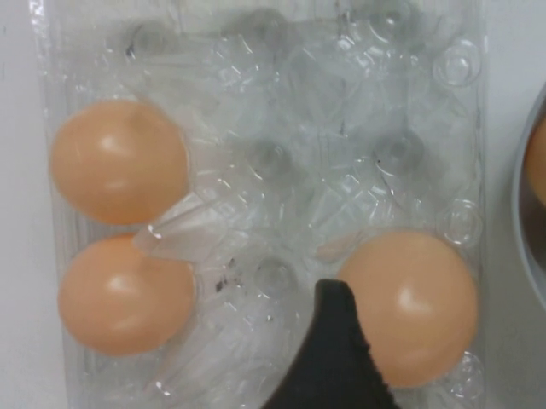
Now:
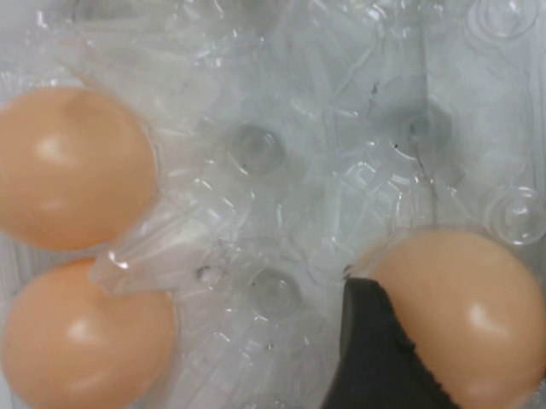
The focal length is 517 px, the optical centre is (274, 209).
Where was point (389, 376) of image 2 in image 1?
on the gripper
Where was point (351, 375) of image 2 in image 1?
on the gripper
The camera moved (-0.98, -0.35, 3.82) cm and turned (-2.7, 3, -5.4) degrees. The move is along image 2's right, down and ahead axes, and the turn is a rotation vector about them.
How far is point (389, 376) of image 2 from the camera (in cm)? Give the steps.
Same point in image 1: it moves with the camera, so can't triangulate
Depth ~ 7.3 cm
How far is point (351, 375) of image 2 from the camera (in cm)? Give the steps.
Same point in image 1: it moves with the camera, so can't triangulate
Depth ~ 7.3 cm
